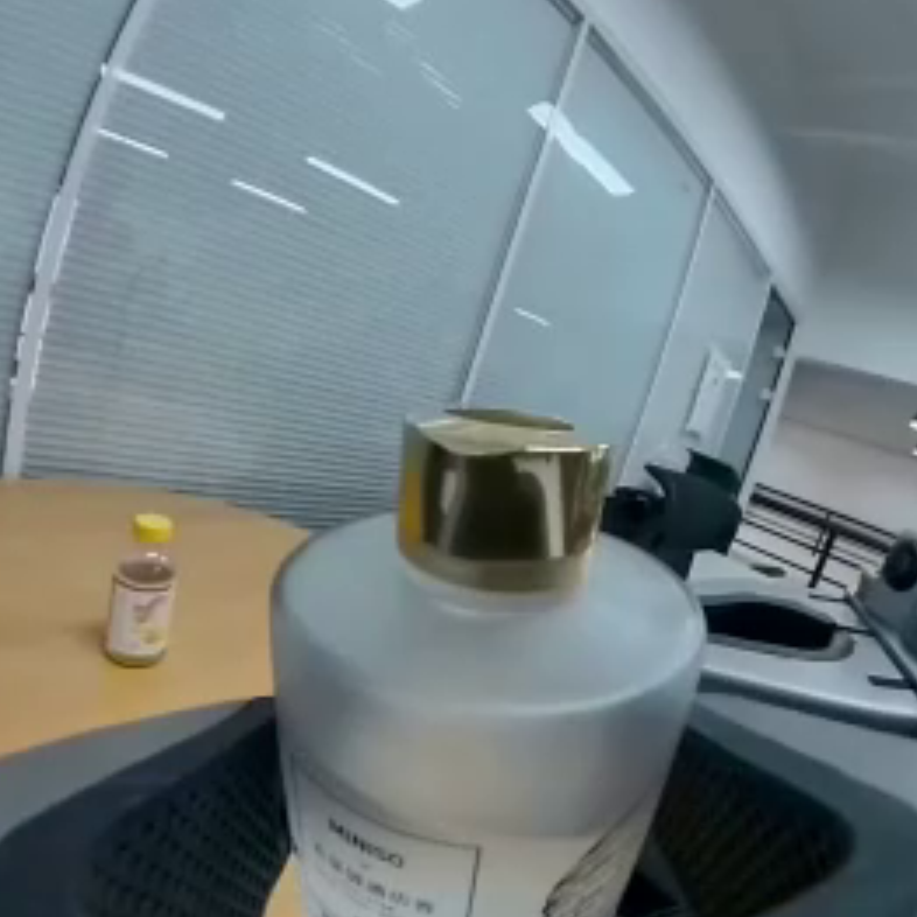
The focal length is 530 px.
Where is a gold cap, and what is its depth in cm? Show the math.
Position in the image: (502, 498)
Opposite edges: (400, 500), (600, 500)
Size in the image = 600 - 400 = 200 px
Actual size ≈ 2.5 cm
Depth = focal length × actual size / size in the image = 530 × 2.5 / 200 = 6.6 cm
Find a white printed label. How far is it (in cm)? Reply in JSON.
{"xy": [400, 890], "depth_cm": 6.4}
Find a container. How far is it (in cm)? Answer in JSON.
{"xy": [488, 670], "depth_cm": 6.0}
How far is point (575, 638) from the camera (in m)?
0.07
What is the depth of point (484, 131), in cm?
131.8
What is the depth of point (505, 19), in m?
1.24
